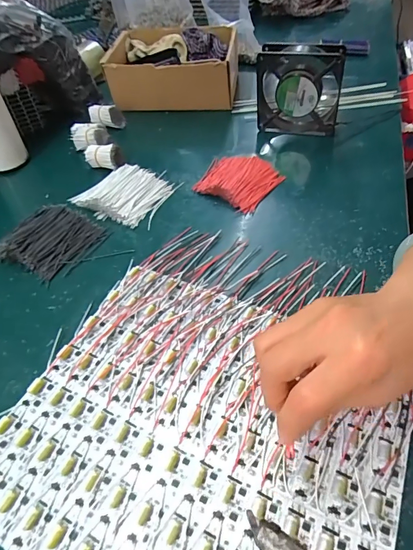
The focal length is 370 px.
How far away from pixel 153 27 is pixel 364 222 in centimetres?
57.1

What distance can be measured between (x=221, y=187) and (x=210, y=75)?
248 millimetres

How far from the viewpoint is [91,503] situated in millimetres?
270

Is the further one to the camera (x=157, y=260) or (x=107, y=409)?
(x=157, y=260)

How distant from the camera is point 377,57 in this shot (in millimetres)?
869

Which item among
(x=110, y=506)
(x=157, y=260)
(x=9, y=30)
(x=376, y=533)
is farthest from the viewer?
(x=9, y=30)

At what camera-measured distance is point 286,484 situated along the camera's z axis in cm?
26.5

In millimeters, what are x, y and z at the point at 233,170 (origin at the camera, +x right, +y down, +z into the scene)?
(37, -145, 506)

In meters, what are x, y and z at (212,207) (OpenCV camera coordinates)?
(0.009, -0.087, 0.476)

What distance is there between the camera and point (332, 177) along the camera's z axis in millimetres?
496

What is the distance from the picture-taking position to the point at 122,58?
0.686m

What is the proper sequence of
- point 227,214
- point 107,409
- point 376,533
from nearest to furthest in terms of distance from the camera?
point 376,533 → point 107,409 → point 227,214

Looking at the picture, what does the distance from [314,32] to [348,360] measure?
1.040 m

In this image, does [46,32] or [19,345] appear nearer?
[19,345]

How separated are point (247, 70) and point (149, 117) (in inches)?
9.94

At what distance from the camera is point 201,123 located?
2.100 feet

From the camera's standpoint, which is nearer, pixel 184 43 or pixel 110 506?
pixel 110 506

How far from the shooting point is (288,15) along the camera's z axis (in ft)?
3.222

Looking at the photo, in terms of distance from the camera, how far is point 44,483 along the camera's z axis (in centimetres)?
28.3

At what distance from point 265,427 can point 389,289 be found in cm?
13.8

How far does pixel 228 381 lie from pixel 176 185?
0.299 meters

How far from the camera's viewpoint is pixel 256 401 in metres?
0.302

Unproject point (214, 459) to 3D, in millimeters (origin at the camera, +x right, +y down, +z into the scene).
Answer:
(6, 134, 280)
